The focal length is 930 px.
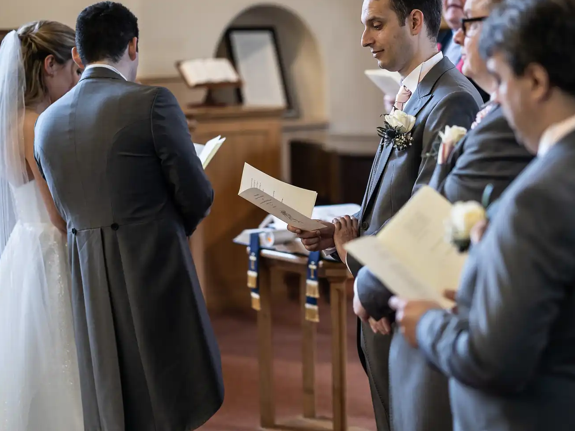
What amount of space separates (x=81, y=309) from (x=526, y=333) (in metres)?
1.73

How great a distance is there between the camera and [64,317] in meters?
3.07

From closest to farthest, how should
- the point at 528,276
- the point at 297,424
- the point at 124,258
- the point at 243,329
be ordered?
the point at 528,276 → the point at 124,258 → the point at 297,424 → the point at 243,329

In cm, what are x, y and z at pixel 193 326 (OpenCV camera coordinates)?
(-27, 32, 274)

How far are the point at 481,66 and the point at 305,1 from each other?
5.63m

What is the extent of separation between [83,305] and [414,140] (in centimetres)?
114

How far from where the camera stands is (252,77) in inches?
293

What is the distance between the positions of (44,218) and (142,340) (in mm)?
669

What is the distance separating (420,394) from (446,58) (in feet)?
2.92

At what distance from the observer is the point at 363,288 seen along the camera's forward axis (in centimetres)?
207

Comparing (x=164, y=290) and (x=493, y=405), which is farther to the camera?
(x=164, y=290)

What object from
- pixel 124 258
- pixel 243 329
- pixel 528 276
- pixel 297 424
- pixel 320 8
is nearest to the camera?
pixel 528 276

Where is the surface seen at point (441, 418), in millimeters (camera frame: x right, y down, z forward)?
(332, 439, 2009)

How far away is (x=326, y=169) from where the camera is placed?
7.20 meters

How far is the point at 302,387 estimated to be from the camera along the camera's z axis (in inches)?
170

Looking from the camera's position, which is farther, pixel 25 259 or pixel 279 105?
pixel 279 105

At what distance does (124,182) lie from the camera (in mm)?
2647

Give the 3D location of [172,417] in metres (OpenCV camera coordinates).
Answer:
(-0.33, 0.58, 2.70)

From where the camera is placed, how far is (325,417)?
3988mm

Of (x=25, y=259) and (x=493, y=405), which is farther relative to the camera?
(x=25, y=259)

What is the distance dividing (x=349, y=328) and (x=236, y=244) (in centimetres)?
90

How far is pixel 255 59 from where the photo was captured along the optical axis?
7484 millimetres

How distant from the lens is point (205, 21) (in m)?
6.85
